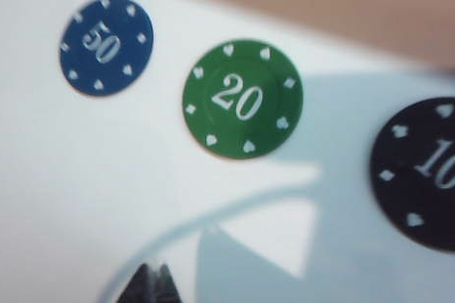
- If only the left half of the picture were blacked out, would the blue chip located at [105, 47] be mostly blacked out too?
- yes
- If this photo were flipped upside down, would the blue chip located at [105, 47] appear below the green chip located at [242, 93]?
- yes
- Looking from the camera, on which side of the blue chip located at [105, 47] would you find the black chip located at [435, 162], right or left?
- right
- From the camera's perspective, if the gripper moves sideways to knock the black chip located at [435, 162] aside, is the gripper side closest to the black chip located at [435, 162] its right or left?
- right
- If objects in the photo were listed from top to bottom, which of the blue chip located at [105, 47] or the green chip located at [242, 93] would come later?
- the green chip
